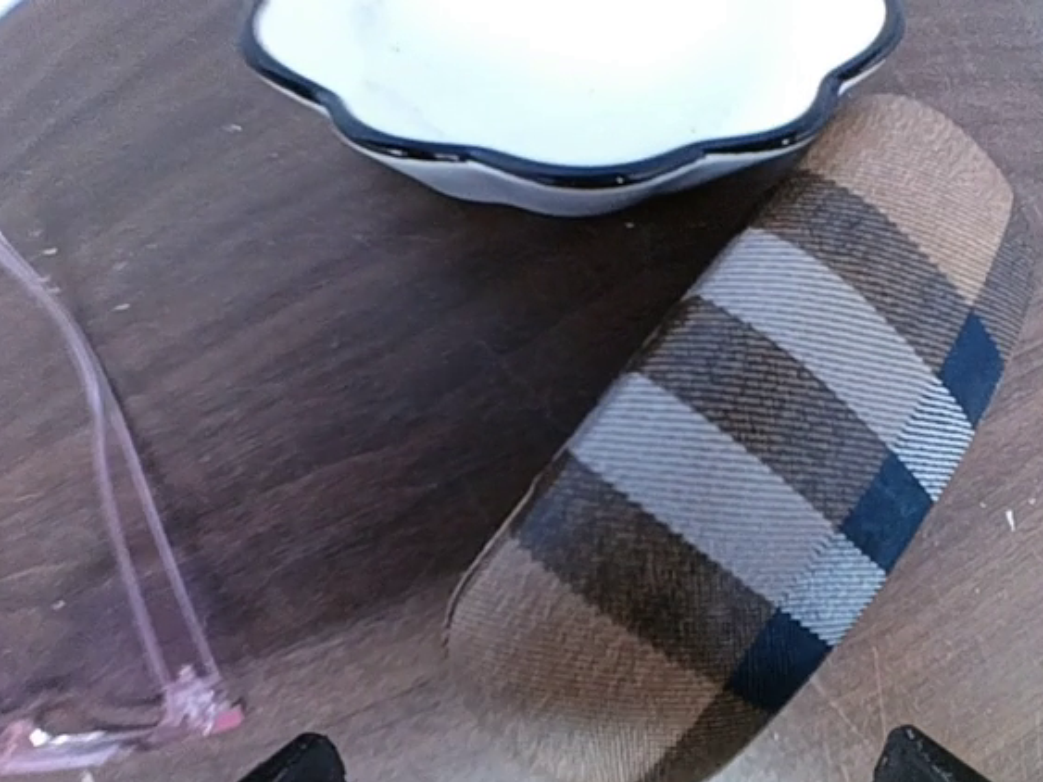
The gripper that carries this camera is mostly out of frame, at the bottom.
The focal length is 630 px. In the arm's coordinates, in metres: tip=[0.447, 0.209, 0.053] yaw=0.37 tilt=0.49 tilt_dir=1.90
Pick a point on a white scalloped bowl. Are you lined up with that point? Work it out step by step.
White scalloped bowl: at (541, 106)
Going straight down, the gripper lands at: (607, 763)
Offset right in the image: about -0.012 m
Offset up in the image: about 0.135 m
Image right, in the arm's axes = (cos(yaw), sin(yaw)) = (cos(0.37), sin(0.37)) = (0.932, 0.362)
Image up, in the arm's axes = (-sin(yaw), cos(yaw)) = (-0.362, 0.932)
Move = offset right * image right + offset up * image up = -0.012 * (0.932, 0.362) + 0.135 * (-0.362, 0.932) = (-0.060, 0.121) m
Target = tip + move = (0.447, 0.209) + (-0.060, 0.121) = (0.387, 0.330) m
Length of the move = sqrt((-0.060)^2 + 0.121^2) = 0.135 m
Lined up (within 0.02 m)? 0.135 >= 0.02, so no
